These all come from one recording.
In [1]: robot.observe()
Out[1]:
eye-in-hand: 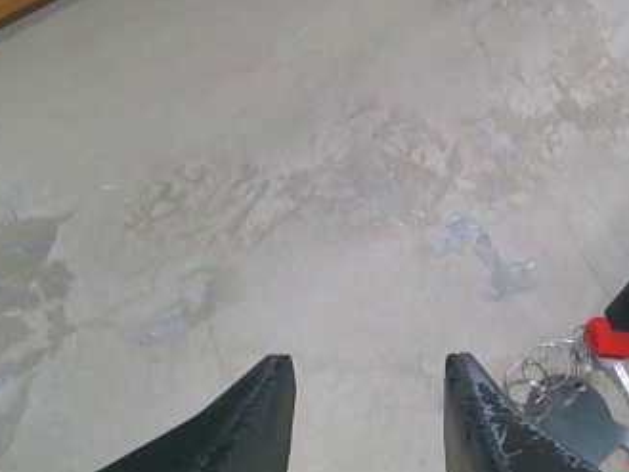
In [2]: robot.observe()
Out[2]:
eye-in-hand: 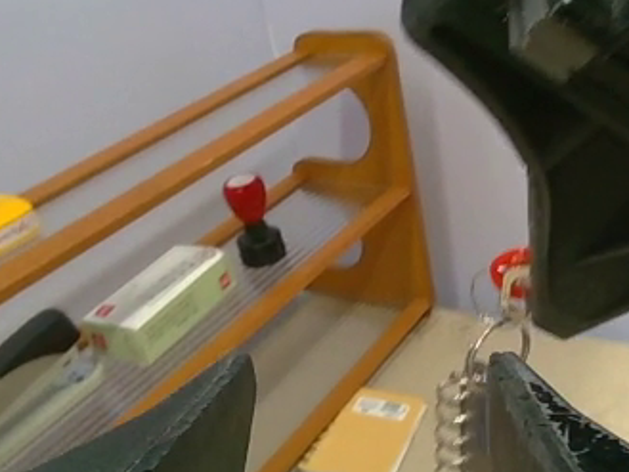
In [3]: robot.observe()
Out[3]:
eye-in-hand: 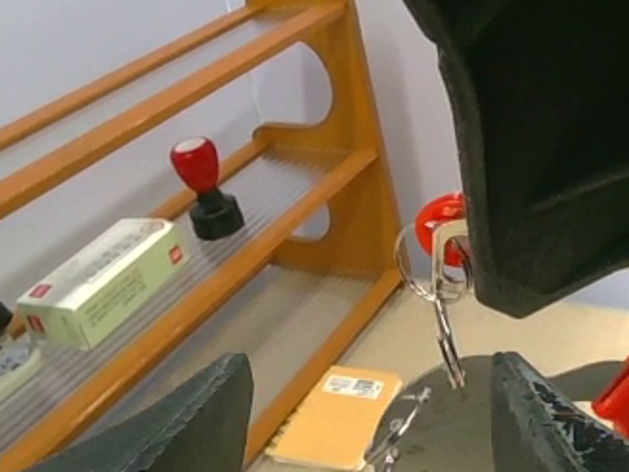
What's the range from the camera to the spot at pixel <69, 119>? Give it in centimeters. 52.0 centimetres.
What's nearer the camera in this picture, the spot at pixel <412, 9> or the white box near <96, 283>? The spot at pixel <412, 9>.
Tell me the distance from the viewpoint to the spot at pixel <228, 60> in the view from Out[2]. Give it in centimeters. 79.0 centimetres.
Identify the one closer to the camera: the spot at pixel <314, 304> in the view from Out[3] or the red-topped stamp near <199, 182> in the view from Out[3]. The red-topped stamp near <199, 182> in the view from Out[3].
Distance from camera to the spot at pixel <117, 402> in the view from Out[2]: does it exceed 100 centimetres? No.
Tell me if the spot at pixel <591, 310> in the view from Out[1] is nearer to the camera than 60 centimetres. Yes.
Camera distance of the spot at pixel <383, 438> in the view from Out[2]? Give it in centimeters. 64.3 centimetres.
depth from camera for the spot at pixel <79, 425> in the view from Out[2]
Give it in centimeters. 52.9 centimetres.
